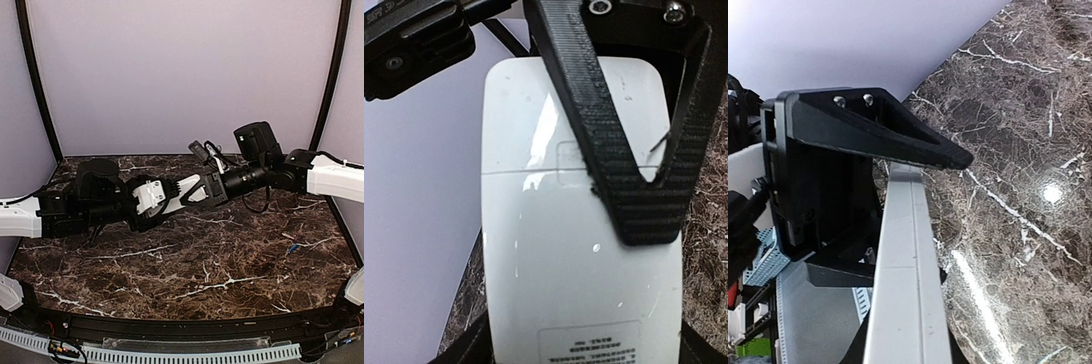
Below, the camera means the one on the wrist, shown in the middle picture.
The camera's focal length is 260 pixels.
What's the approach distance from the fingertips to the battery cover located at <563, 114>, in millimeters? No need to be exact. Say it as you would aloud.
Eight millimetres.
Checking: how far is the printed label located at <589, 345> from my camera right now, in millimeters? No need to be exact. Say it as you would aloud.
Sixty-three millimetres.
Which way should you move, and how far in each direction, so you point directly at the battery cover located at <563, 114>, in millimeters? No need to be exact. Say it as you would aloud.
Five millimetres to the left and seventy-six millimetres up.
